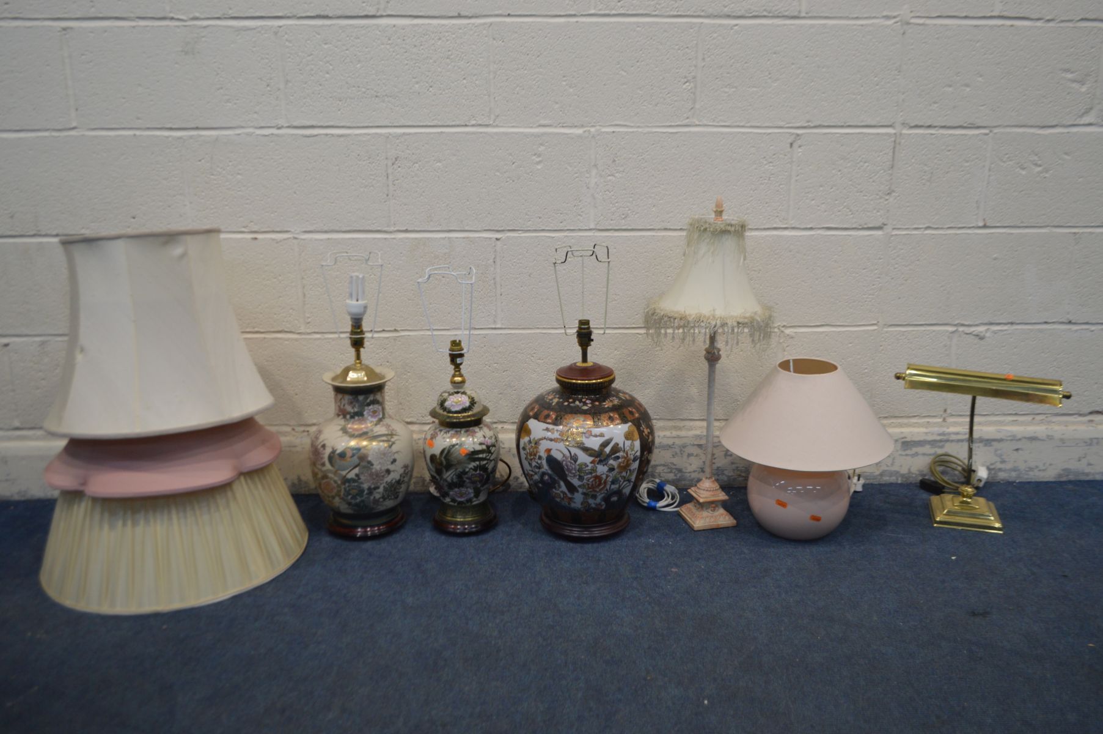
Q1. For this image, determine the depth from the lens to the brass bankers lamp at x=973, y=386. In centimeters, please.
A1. approx. 195.3 centimeters

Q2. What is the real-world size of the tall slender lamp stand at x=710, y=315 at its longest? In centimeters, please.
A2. approx. 63.8 centimeters

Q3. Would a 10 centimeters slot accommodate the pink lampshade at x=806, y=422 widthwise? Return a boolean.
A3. false

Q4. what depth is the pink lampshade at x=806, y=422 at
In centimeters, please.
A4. approx. 187.3 centimeters

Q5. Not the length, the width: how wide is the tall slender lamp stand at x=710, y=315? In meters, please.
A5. approx. 0.243 meters

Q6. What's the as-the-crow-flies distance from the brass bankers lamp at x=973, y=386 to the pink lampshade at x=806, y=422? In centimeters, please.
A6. approx. 37.1 centimeters

